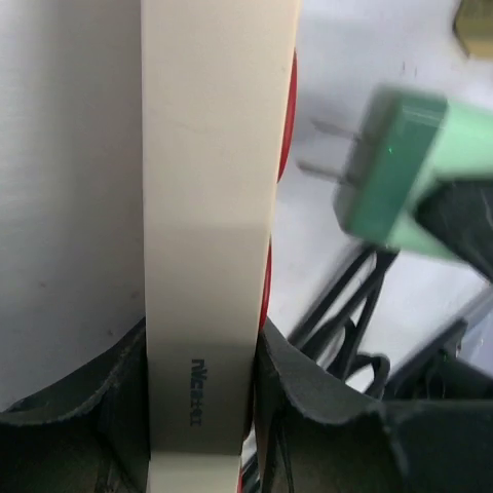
On a centred gripper, which side is a bumper pad against the yellow plug least needed, left or right?
Answer: Left.
The arm nudges the beige power strip directly toward the yellow plug. In which image direction does the beige power strip move, left or right?
Answer: Right.
With only the camera's flash lighting them and equally reflective surfaces, which should I tell someone will look brighter, the beige power strip or the yellow plug?
Answer: The beige power strip.
If they were exactly equal in size, which would fill more of the frame: the yellow plug or the beige power strip?
Answer: The beige power strip.
